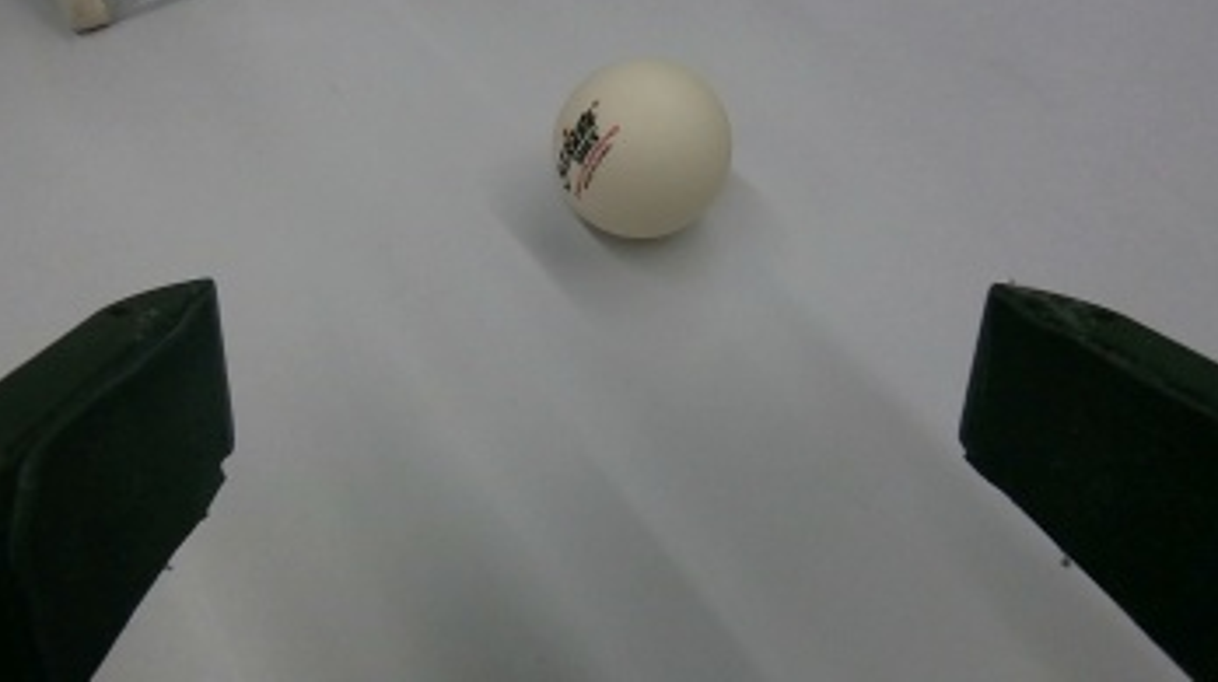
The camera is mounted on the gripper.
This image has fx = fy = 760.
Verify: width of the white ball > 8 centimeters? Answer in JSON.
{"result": false}
